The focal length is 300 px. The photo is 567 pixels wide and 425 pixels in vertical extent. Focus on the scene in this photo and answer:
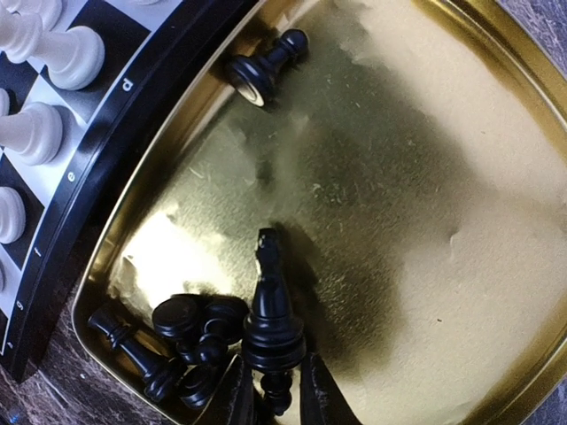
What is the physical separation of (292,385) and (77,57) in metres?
0.12

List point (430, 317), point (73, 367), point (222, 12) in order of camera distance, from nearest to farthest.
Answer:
1. point (222, 12)
2. point (430, 317)
3. point (73, 367)

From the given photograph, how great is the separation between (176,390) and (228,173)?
7.4 cm

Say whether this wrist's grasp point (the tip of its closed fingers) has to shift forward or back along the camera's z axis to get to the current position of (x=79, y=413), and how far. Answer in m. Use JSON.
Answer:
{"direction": "forward", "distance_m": 0.022}

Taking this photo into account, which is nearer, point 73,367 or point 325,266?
point 325,266

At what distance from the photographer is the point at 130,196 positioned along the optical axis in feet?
0.26

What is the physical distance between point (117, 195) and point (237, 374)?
0.06 m

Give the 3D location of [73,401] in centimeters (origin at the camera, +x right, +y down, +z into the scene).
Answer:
(-10.7, 10.0, 11.5)

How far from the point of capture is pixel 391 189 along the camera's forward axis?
8.3cm

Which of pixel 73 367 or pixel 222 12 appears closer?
pixel 222 12

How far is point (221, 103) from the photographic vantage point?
8.2 cm

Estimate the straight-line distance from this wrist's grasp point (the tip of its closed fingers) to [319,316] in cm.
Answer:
2.4

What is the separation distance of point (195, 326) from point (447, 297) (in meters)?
0.08

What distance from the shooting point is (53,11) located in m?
0.07

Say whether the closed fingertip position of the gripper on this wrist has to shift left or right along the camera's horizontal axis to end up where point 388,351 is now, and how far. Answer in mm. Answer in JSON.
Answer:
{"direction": "right", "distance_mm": 38}

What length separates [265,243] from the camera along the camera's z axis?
8.3cm

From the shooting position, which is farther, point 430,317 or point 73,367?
point 73,367

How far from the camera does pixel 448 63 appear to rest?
0.245ft

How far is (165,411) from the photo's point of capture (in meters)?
0.09

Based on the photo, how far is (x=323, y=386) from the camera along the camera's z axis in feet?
0.23

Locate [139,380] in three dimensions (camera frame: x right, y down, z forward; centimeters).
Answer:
(-4.9, 6.0, 9.0)

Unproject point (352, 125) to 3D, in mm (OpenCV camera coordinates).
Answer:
(22, -25, 81)

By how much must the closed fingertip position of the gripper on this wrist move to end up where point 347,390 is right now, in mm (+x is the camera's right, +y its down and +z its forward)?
(26, 12, 1)

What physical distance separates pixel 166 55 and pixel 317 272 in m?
0.07

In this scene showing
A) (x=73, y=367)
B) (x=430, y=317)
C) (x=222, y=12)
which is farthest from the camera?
(x=73, y=367)

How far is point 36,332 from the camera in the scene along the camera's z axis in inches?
3.63

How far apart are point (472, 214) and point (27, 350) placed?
0.18 m
